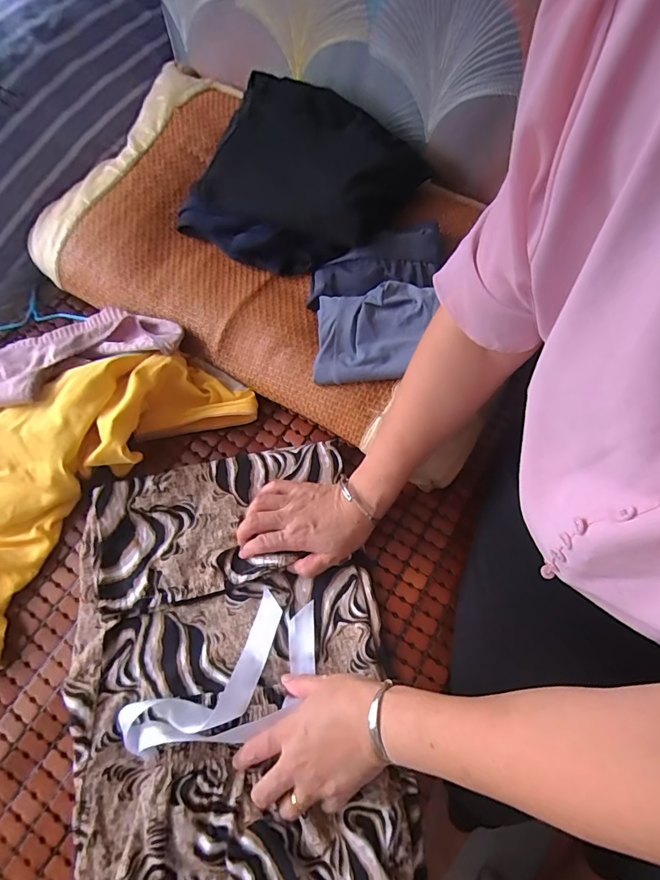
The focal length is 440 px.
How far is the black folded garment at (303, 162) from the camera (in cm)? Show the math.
Endpoints: (225, 131), (396, 219)
Actual span ≈ 23.2 cm
Span in pixels = √((396 − 225)² + (219 − 131)²) = 192 px
Distance from the camera = focal length × actual span ÷ span in pixels = 440 × 23.2 ÷ 192 = 53.2 cm
